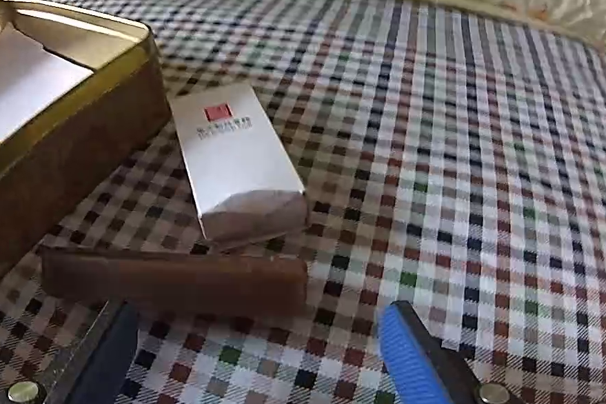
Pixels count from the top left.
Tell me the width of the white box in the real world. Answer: About 38 mm.
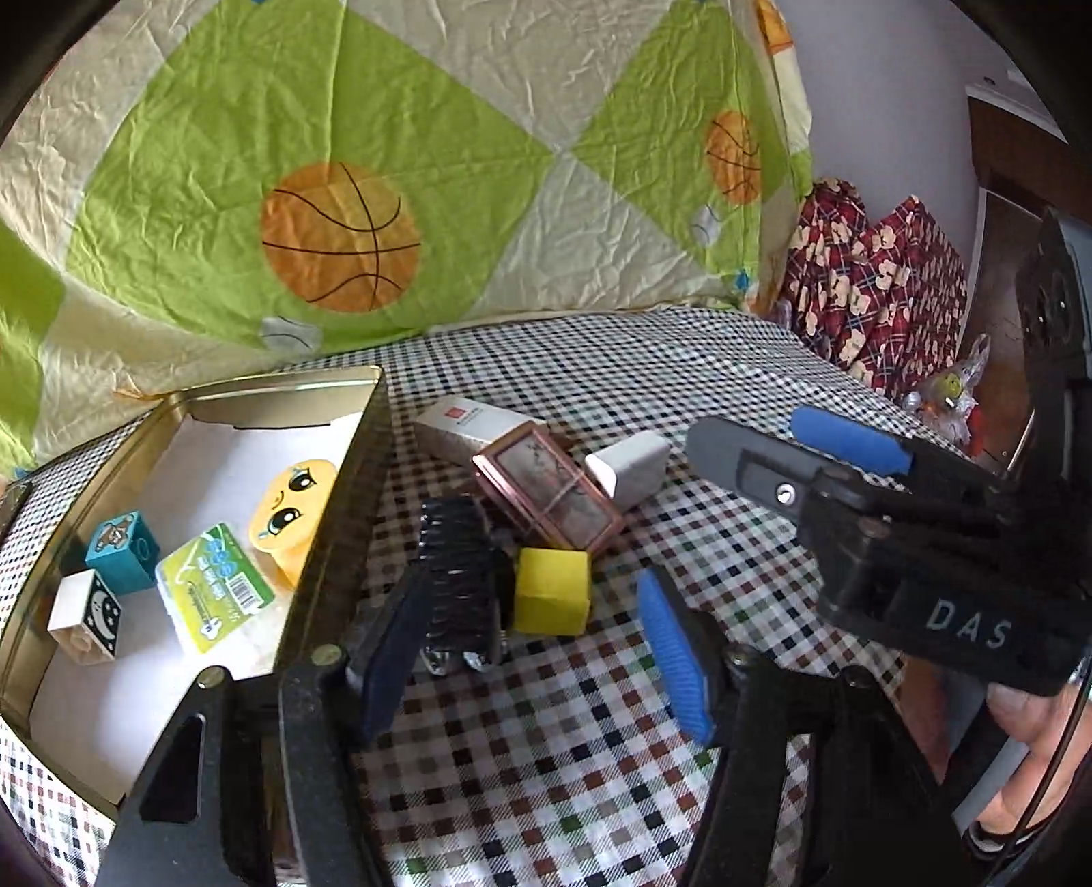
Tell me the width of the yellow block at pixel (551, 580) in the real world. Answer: About 28 mm.
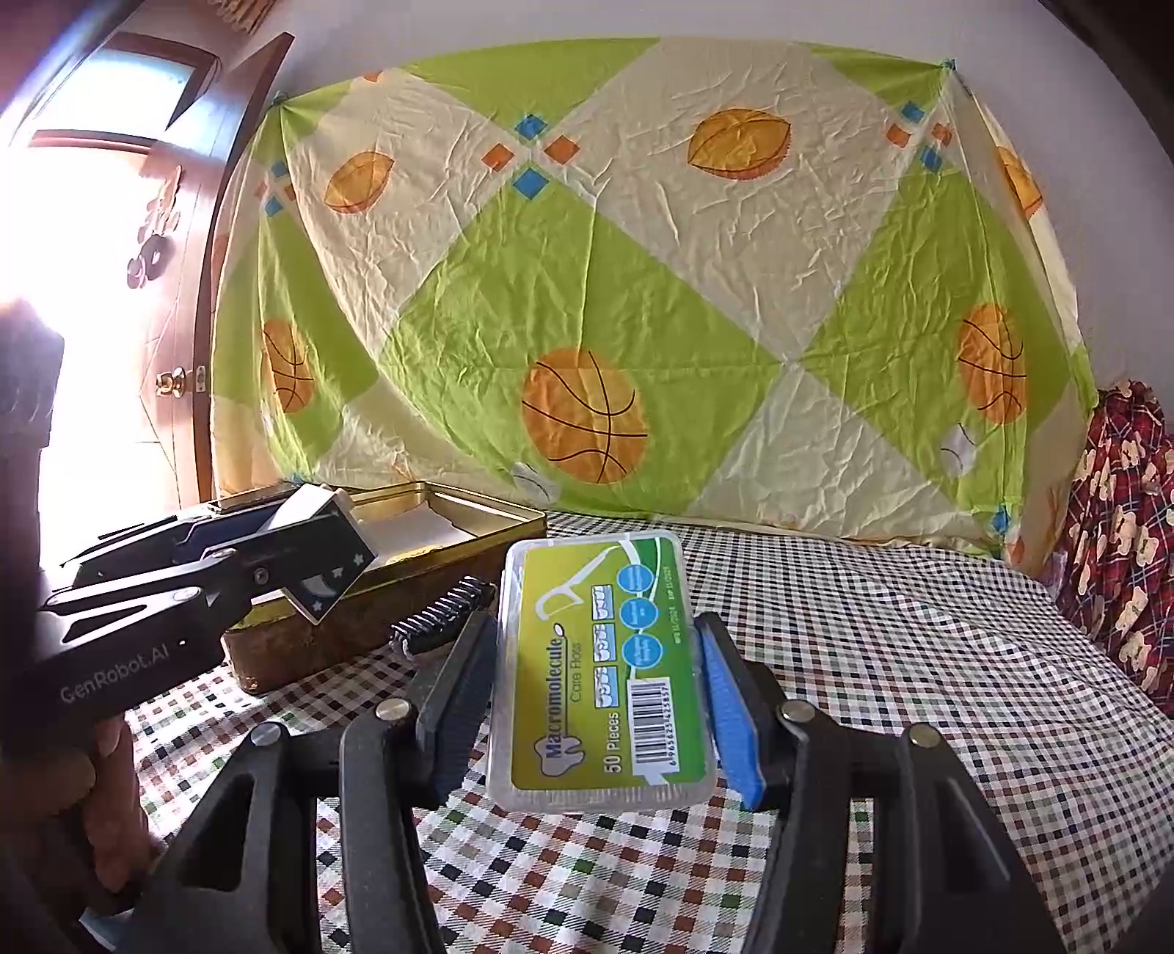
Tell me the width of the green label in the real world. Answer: About 42 mm.
